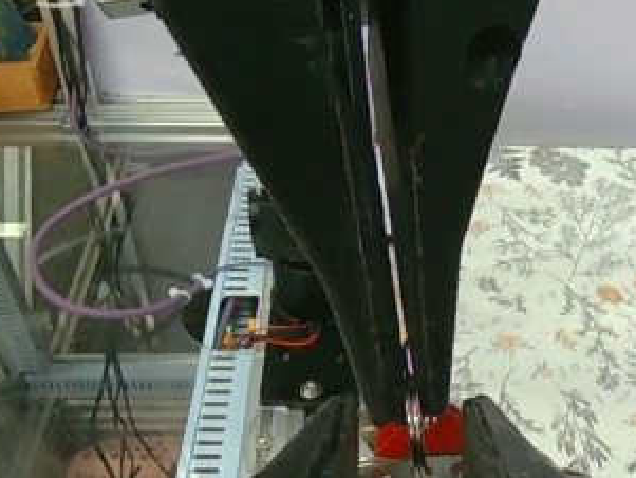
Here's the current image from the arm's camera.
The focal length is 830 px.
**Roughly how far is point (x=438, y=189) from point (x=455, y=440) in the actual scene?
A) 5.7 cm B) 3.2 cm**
A

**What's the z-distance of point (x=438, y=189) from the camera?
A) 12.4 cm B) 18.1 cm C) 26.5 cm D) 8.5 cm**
A

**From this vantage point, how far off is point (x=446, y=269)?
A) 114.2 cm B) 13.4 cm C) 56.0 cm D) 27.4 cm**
B

